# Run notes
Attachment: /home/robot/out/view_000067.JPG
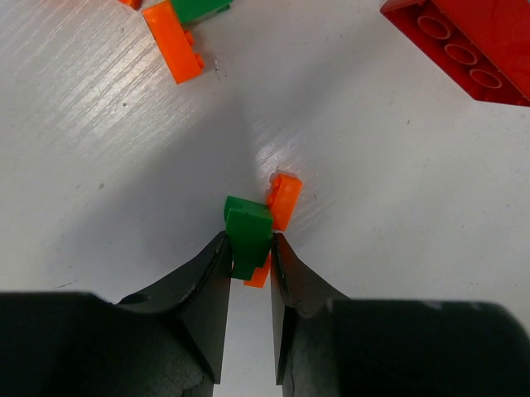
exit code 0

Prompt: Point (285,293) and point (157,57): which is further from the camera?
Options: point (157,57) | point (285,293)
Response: point (157,57)

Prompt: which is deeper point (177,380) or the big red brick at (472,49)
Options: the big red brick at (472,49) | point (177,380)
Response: the big red brick at (472,49)

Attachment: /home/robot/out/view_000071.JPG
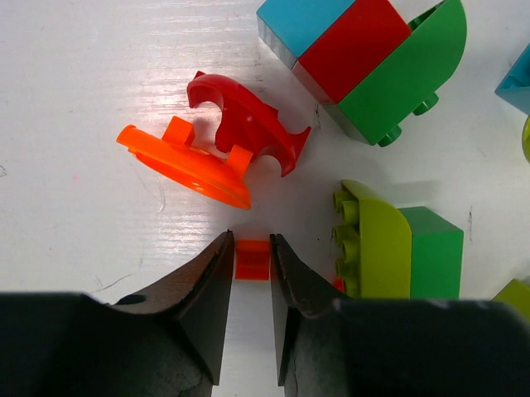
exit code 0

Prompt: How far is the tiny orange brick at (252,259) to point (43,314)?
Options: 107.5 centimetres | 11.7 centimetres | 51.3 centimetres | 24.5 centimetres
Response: 11.7 centimetres

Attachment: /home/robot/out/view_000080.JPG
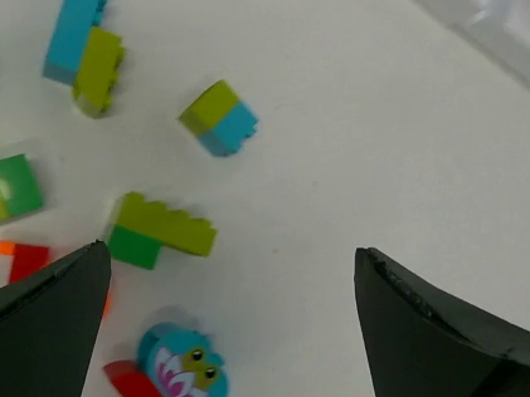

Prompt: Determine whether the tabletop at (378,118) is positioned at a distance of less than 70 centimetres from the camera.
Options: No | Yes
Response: Yes

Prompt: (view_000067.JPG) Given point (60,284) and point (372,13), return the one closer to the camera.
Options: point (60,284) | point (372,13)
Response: point (372,13)

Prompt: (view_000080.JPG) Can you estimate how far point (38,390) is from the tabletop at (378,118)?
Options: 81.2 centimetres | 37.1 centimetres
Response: 37.1 centimetres

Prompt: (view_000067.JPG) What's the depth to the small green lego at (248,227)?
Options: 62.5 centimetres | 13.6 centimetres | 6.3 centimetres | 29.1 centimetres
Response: 13.6 centimetres

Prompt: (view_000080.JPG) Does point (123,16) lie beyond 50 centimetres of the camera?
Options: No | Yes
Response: No

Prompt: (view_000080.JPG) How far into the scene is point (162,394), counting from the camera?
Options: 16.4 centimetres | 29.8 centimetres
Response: 29.8 centimetres

